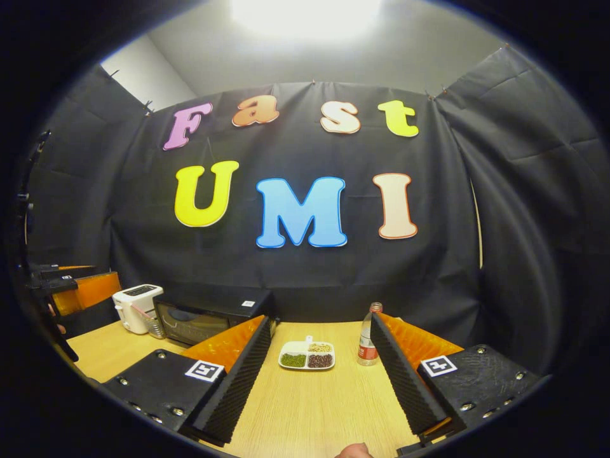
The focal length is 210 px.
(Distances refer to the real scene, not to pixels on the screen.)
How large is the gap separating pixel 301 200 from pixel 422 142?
647mm

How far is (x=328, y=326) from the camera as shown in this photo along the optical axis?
26.40 inches

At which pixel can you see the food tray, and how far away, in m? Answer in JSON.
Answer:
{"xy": [307, 355], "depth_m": 0.456}

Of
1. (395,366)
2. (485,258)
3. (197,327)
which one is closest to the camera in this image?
(395,366)

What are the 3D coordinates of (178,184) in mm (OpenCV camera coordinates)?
(-563, -228, 755)

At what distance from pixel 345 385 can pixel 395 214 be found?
2.148 feet

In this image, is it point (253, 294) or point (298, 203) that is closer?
point (253, 294)

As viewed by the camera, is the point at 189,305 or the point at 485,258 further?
the point at 485,258

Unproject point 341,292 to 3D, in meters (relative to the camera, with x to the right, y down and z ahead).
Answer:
(0.131, 0.263, 0.694)

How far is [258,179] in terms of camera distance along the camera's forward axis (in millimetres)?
738

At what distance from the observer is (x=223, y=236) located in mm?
729

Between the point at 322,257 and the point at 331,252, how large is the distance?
3.9cm

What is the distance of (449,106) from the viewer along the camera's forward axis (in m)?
0.67

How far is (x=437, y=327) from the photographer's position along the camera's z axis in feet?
2.02

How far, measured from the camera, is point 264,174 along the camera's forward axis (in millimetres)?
739

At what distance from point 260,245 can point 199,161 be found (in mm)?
511

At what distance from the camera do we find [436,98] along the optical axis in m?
0.75

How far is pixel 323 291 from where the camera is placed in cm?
69.8
